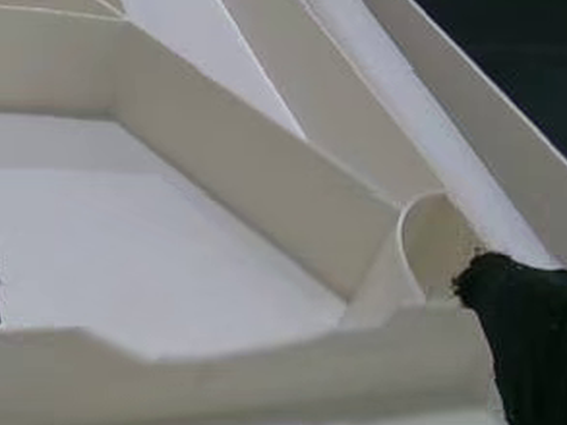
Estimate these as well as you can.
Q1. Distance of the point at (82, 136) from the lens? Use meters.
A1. 0.226 m.

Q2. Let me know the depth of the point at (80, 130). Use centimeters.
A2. It's roughly 22.8 cm from the lens.

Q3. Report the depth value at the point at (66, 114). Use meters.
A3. The depth is 0.230 m.

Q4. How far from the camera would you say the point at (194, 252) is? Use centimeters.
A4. Depth: 20.7 cm.

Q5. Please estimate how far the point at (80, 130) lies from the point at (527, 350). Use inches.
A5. About 6.4 in, straight-line.

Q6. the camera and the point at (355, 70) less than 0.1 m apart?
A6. No

